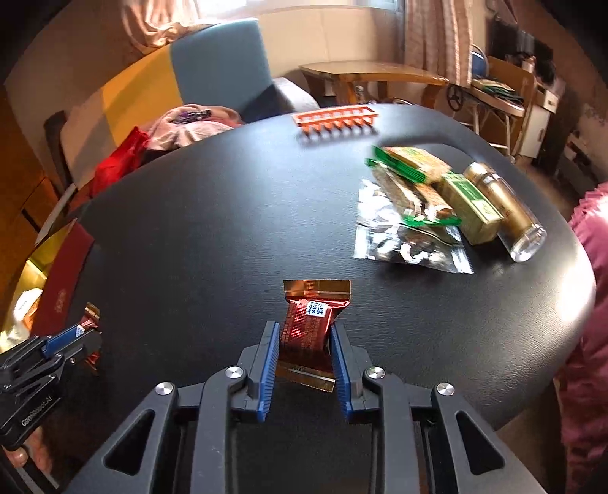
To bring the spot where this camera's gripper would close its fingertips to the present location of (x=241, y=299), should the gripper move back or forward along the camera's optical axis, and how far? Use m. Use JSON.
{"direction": "forward", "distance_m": 0.050}

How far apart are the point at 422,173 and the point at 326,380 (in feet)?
0.59

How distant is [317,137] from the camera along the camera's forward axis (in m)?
0.33

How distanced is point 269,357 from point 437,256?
0.14 metres

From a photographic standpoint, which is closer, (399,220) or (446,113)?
(399,220)

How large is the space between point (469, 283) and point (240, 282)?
190 millimetres

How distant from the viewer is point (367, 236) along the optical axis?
0.17 metres

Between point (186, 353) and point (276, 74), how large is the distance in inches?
52.45

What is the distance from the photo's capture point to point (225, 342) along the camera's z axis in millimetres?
160

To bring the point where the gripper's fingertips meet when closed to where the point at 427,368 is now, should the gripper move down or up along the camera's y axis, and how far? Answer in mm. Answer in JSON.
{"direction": "down", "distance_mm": 31}

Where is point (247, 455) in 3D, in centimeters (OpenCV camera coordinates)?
(-3.6, 12.1, 11.1)

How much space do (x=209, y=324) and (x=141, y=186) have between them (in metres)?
0.35

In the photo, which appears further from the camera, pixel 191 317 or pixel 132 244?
pixel 132 244

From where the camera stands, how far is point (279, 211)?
0.764ft

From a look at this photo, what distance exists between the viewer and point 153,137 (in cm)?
51.0

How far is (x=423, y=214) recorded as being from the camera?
0.17 metres

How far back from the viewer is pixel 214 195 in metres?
0.27

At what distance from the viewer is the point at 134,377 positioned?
14.7cm

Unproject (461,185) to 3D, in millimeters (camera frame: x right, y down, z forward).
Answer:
(154, -78, 179)

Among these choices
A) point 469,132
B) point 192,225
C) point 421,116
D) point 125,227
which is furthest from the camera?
point 421,116

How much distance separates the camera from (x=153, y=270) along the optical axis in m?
0.21

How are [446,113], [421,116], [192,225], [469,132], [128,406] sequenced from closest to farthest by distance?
[128,406] < [192,225] < [469,132] < [421,116] < [446,113]

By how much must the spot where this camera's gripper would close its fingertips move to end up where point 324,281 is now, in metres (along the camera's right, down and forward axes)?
(0.011, -0.028, 0.002)

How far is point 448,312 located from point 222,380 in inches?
6.13

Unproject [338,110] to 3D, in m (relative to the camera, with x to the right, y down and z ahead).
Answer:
(0.062, -0.274, 0.342)

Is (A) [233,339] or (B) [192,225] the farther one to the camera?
(B) [192,225]

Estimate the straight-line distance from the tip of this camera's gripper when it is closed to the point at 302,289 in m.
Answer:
0.02
